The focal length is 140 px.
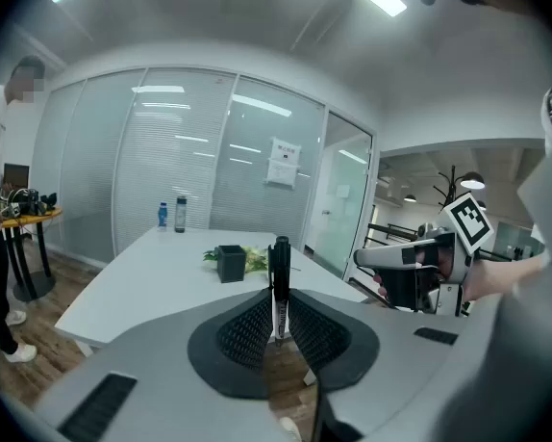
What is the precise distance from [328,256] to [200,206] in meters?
2.141

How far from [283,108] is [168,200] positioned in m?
1.587

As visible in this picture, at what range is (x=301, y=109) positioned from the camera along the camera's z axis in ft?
4.772

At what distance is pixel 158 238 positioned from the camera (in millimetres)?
726

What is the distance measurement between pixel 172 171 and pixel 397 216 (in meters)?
6.381

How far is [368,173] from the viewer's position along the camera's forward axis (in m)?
1.888

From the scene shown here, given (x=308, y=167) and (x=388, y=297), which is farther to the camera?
(x=308, y=167)

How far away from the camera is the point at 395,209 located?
4.418 meters

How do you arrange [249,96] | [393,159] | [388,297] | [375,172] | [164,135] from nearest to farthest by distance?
[388,297]
[164,135]
[249,96]
[375,172]
[393,159]

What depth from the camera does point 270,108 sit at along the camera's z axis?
4.463 ft

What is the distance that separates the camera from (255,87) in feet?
4.138

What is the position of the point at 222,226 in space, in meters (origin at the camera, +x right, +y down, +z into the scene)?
(-0.553, 0.062, 1.454)

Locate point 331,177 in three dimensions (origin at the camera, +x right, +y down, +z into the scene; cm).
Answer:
(105.5, -82.7, 258.5)

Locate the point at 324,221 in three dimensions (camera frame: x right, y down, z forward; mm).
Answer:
(924, 21, 2668)

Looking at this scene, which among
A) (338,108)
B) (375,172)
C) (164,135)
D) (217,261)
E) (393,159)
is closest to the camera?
(217,261)

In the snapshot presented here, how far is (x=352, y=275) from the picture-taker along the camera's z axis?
2.064 meters

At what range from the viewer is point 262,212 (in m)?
1.551

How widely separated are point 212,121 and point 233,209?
36.96 inches

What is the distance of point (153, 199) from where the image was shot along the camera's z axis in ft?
3.912

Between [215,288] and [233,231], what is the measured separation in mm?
803

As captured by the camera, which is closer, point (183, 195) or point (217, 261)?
point (217, 261)

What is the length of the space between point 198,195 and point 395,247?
1.512m

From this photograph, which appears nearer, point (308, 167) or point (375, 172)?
point (308, 167)
